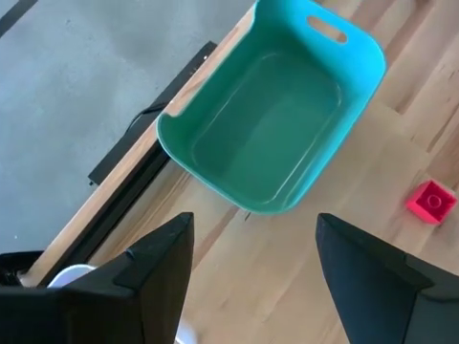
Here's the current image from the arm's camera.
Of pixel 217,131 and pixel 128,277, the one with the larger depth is pixel 217,131.
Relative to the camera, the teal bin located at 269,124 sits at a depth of 34.9 cm.
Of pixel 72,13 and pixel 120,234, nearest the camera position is pixel 120,234.
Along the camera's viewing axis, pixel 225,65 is 32.7 cm out.
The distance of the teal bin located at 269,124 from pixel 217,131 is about 6.0 cm.
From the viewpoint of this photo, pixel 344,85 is 34.6 cm away.
